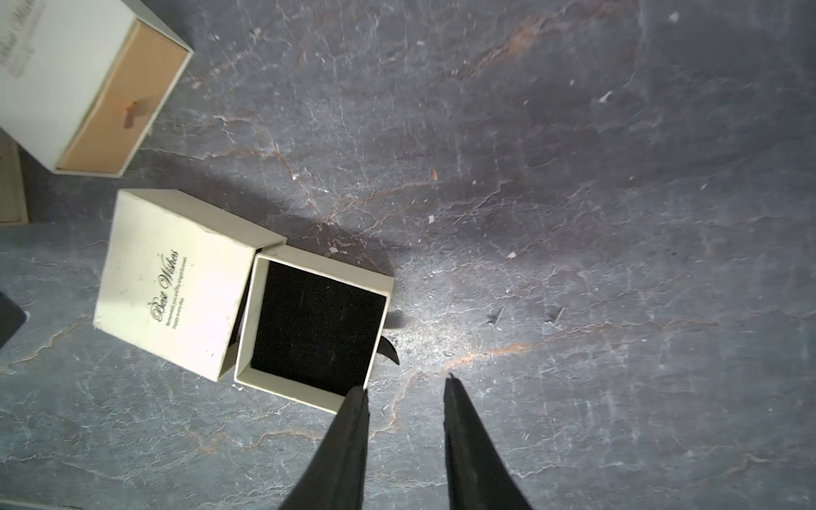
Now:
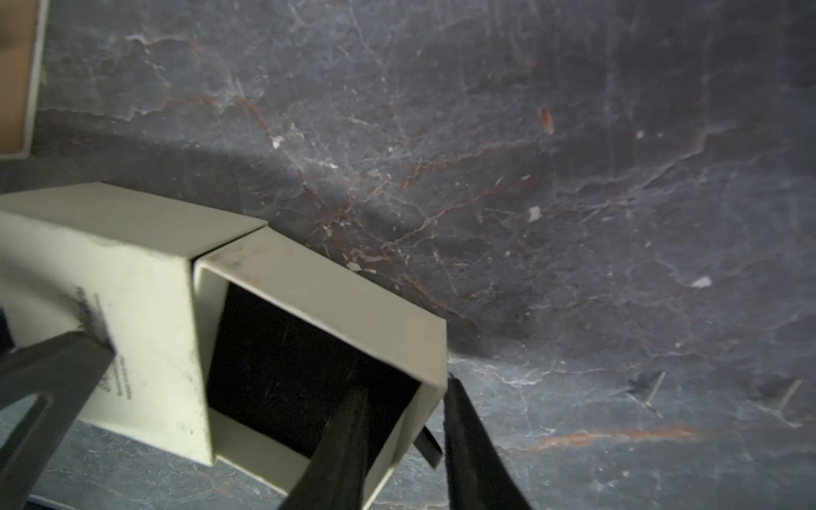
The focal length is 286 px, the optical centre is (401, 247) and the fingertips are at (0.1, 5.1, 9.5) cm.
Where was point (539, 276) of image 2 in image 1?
[436, 253]
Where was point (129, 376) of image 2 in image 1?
[182, 312]
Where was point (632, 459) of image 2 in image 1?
[496, 370]
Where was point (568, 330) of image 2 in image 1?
[453, 285]
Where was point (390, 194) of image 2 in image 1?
[357, 207]
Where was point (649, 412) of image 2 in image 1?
[500, 334]
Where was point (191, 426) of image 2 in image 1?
[214, 351]
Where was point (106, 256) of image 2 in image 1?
[205, 238]
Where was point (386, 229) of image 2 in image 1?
[354, 226]
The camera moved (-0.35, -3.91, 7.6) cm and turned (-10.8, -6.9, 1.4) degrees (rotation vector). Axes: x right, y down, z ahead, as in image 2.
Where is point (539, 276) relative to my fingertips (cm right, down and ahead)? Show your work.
Match in image 1: (436, 253)
Lens distortion: small
Without the rotation = (436, 253) rotated by (10.8, 6.9, -1.4) degrees = (472, 197)
Disparity in y = 197 - 276 = -79 px
Pixels from centre = 197 - 247 = -50 px
Depth = (focal length · move down - pixels from centre · move ahead) / disparity = (286 · (-3.91) - (-50) · 7.6) / (-79) = (-1118.26 - (-380)) / (-79) = -738.26 / (-79) = 9.3 cm
Right of the camera = (x - centre x) · depth / focal length = (539 - 401) · 9.3 / 286 = 4.5 cm
Down from the camera = (y - centre y) · depth / focal length = (276 - 247) · 9.3 / 286 = 0.9 cm
Offset = (right, down, depth) - fingertips = (4.5, 0.9, 9.3) - (0.1, 5.1, 9.5) = (4.4, -4.2, -0.2) cm
Between the fingers? no
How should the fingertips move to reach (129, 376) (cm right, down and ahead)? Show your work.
Match in image 1: (182, 312)
Lens distortion: small
Without the rotation = (182, 312) rotated by (10.8, 6.9, -1.4) degrees = (238, 259)
Disparity in y = 259 - 376 = -117 px
Pixels from centre = 259 - 247 = 12 px
Depth = (focal length · move down - pixels from centre · move ahead) / disparity = (286 · (-3.91) - 12 · 7.6) / (-117) = (-1118.26 - 91.2) / (-117) = -1209.46 / (-117) = 10.3 cm
Right of the camera ≈ -9.8 cm
Down from the camera ≈ 4.4 cm
Offset = (right, down, depth) - fingertips = (-9.8, 4.4, 10.3) - (0.1, 5.1, 9.5) = (-9.9, -0.7, 0.8) cm
Between the fingers? no
